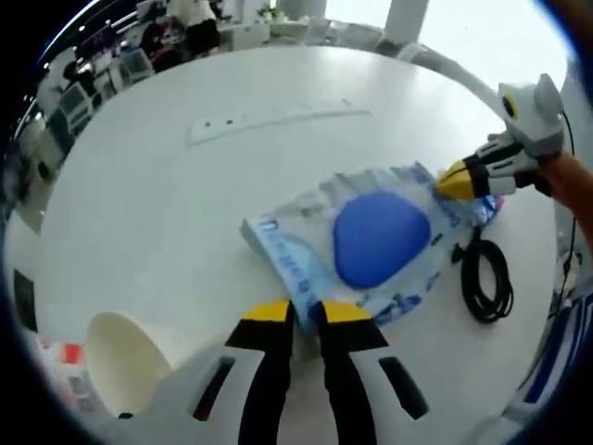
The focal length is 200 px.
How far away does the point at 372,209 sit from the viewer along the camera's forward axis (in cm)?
16.6

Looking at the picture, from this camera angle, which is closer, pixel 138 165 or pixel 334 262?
pixel 334 262

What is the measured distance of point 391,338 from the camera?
0.123 meters

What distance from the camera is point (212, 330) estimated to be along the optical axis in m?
0.116

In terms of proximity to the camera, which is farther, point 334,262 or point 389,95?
point 389,95

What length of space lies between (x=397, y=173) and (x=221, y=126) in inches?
9.17

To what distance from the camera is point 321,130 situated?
0.242 metres

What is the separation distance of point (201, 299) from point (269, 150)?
16.8 cm

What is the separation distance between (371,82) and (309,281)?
1.602 ft

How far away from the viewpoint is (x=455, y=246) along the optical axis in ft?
0.523

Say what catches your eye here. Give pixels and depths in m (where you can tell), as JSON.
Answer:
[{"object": "white round table", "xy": [186, 203], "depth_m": 0.168}, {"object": "white paper cup", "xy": [124, 362]}, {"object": "coiled black cable", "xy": [486, 278]}, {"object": "long white power strip", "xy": [277, 120], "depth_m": 0.245}]

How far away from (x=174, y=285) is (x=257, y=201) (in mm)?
105

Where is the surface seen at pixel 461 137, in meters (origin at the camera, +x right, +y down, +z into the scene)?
(0.364, -0.184, 0.318)

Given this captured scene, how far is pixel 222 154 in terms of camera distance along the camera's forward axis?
0.205 meters

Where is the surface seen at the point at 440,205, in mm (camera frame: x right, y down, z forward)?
(152, -13, 182)

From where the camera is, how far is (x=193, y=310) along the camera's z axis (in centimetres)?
12.1

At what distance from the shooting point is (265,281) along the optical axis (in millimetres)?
141
